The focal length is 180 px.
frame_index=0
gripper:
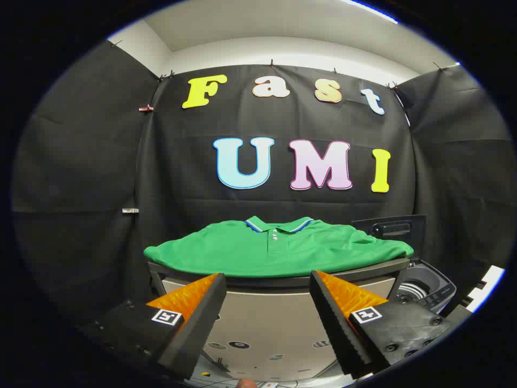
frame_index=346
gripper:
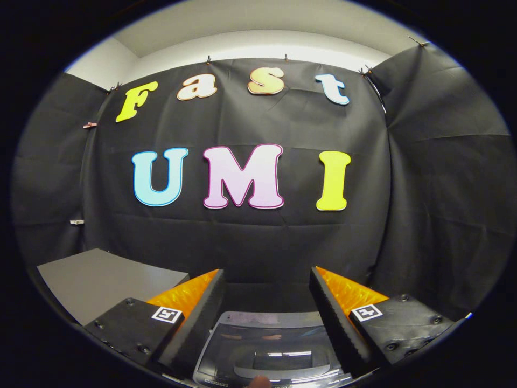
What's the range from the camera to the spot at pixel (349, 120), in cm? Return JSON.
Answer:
{"estimate_cm": 75.8}
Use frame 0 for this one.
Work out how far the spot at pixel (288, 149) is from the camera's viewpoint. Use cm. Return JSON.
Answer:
{"estimate_cm": 90.7}
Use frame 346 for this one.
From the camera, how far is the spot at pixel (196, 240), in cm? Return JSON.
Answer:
{"estimate_cm": 75.2}
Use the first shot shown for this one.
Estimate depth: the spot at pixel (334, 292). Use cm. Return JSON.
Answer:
{"estimate_cm": 9.8}
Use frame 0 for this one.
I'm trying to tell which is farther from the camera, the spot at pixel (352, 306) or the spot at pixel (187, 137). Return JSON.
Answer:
{"estimate": "spot at pixel (187, 137)"}
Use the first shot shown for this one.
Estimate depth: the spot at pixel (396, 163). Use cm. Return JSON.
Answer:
{"estimate_cm": 87.8}
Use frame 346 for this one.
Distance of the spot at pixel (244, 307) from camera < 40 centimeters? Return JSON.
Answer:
{"estimate": false}
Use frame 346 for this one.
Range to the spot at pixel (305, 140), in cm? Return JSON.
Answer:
{"estimate_cm": 75.6}
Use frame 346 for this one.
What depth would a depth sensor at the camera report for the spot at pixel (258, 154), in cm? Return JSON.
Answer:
{"estimate_cm": 75.7}
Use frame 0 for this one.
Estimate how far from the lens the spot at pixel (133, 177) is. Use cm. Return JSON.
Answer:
{"estimate_cm": 87.9}
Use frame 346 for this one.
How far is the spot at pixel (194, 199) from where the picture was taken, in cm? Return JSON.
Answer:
{"estimate_cm": 75.8}
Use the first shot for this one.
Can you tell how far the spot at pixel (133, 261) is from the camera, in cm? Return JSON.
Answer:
{"estimate_cm": 81.6}
